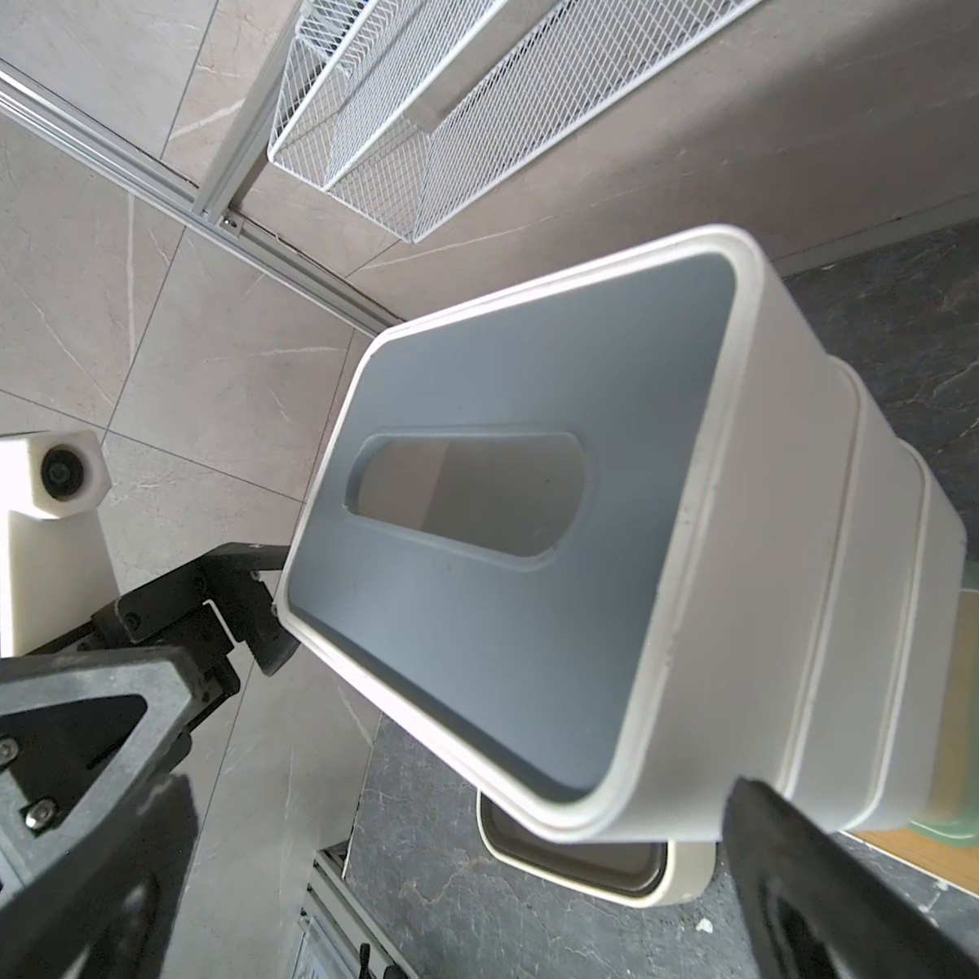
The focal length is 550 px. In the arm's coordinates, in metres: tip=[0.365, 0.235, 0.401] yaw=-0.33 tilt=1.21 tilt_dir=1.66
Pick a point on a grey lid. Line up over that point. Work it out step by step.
Grey lid: at (503, 640)
Spot straight below the gripper: (544, 810)
Gap right in the picture ≈ -0.010 m
Gap up in the picture ≈ 0.033 m
Picture right, in the arm's axes = (cos(yaw), sin(yaw)) = (cos(-0.33), sin(-0.33)) = (0.946, -0.324)
Picture up, in the arm's axes = (-sin(yaw), cos(yaw)) = (0.324, 0.946)
Move = gap right × picture right + gap up × picture up = -0.010 × (0.946, -0.324) + 0.033 × (0.324, 0.946) = (0.001, 0.034) m
Target = tip + move = (0.365, 0.235) + (0.001, 0.034) = (0.366, 0.269) m
Distance to move = √(0.001² + 0.034²) = 0.034 m
Lined up before moving (within 0.02 m)? 0.034 ≥ 0.02, so no
